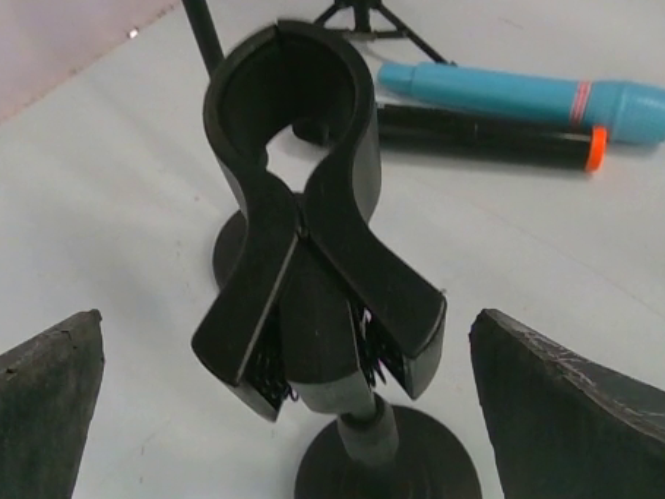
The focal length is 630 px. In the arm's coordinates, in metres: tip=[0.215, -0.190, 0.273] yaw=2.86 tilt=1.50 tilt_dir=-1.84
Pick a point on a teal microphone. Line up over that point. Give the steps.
Teal microphone: pixel (626, 106)
Spot straight below the gripper: (285, 330)
Gap right in the image ≈ 0.210 m
Gap up in the image ≈ 0.282 m
Image right, in the arm's axes = (cos(yaw), sin(yaw)) = (cos(2.86), sin(2.86)) = (-0.961, 0.278)
Image up, in the arm's axes = (-sin(yaw), cos(yaw)) = (-0.278, -0.961)
Move = gap right * image right + gap up * image up = 0.210 * (-0.961, 0.278) + 0.282 * (-0.278, -0.961) = (-0.280, -0.213) m
New position = tip + move = (0.215, -0.190) + (-0.280, -0.213) = (-0.065, -0.403) m
Distance to move = sqrt((-0.280)^2 + (-0.213)^2) = 0.352 m
Lined up before moving (within 0.02 m)? 0.352 >= 0.02, so no
